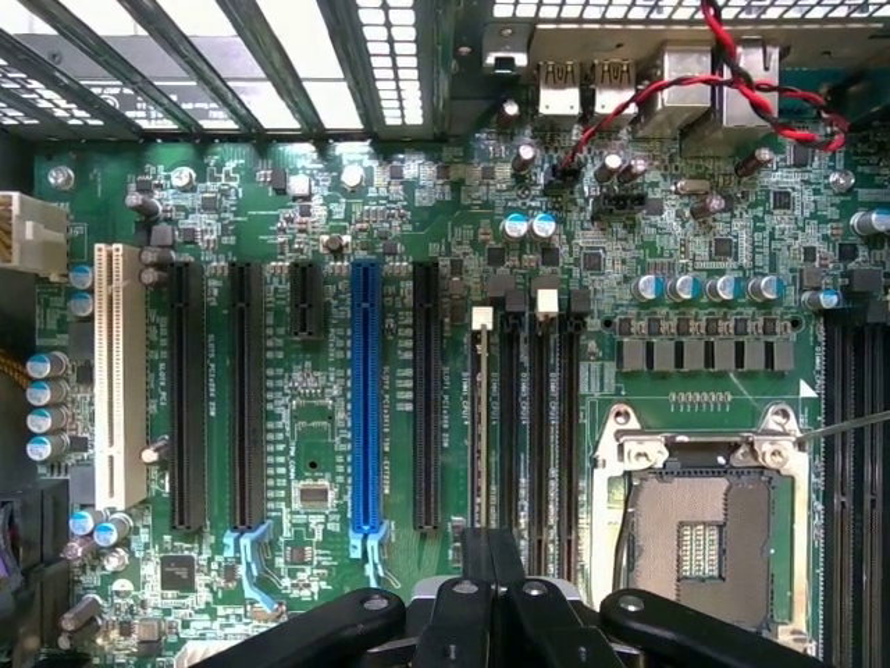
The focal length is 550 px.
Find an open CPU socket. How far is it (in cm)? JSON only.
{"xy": [696, 535], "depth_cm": 19.1}
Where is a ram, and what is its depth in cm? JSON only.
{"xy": [479, 418], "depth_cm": 18.9}
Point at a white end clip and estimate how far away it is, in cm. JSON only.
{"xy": [481, 317], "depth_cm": 17.3}
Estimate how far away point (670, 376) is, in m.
0.19
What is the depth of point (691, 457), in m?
0.19
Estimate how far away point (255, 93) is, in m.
0.16
